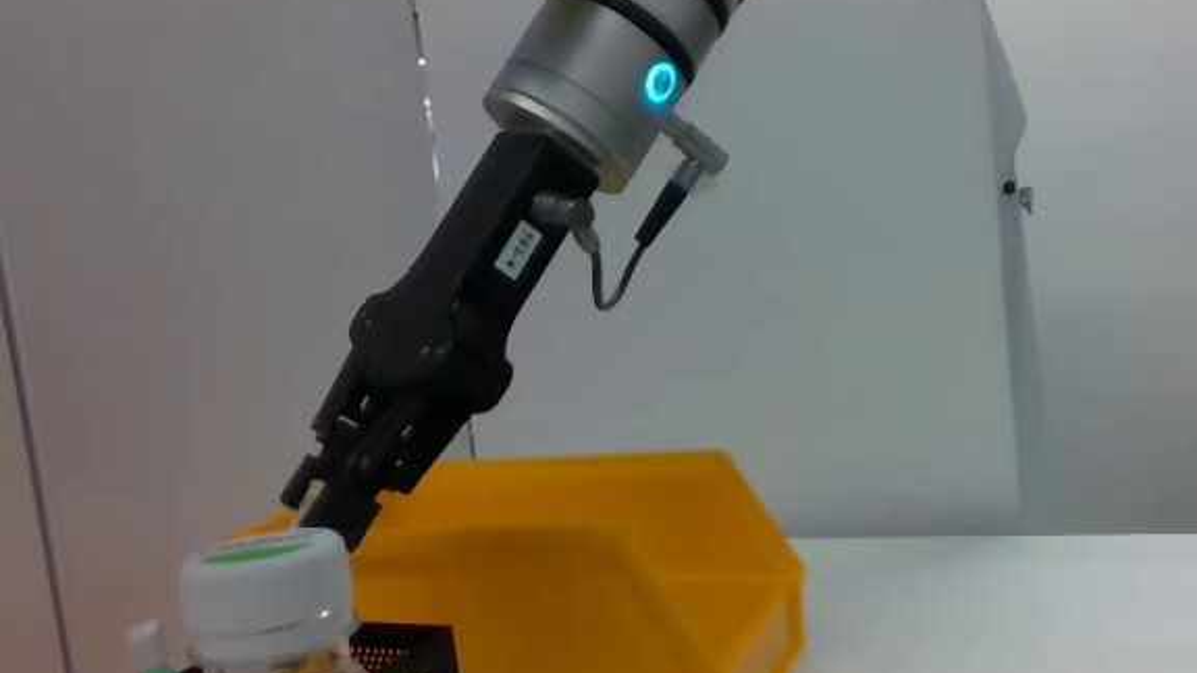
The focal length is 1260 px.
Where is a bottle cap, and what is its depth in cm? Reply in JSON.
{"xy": [264, 597], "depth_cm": 24.0}
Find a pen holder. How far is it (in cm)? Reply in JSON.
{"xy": [408, 659], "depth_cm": 39.1}
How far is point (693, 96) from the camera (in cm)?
87.7
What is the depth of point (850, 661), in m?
0.640
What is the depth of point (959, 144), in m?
0.833
